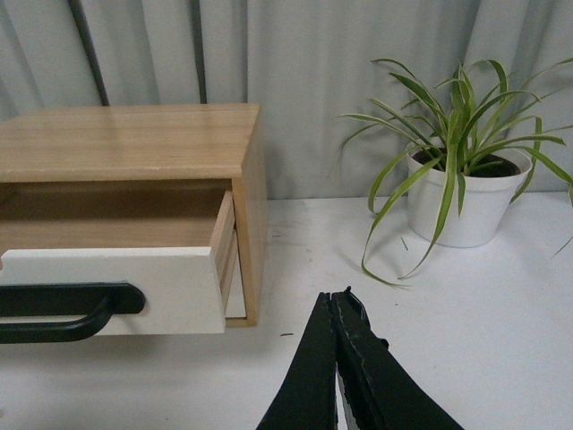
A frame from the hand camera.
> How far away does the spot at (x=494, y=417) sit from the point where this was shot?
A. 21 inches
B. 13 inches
B
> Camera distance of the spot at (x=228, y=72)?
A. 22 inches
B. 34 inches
A
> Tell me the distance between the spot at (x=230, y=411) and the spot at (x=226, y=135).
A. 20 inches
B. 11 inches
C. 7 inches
B
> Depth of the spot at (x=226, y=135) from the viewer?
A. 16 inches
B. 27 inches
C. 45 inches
A
